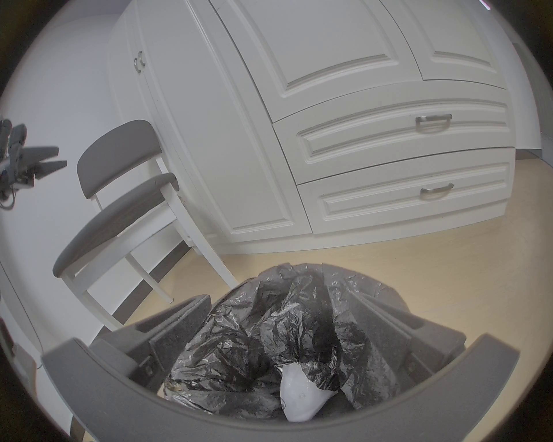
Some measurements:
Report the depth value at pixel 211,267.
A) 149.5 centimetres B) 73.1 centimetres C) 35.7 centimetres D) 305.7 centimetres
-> B) 73.1 centimetres
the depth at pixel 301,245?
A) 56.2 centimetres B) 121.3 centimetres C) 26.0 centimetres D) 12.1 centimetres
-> A) 56.2 centimetres
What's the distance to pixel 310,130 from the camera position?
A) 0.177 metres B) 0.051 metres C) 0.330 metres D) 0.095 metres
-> C) 0.330 metres
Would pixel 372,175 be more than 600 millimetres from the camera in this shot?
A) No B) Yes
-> A) No
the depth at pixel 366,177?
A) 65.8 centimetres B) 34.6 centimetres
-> B) 34.6 centimetres
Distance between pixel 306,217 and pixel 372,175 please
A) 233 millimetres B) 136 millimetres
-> A) 233 millimetres
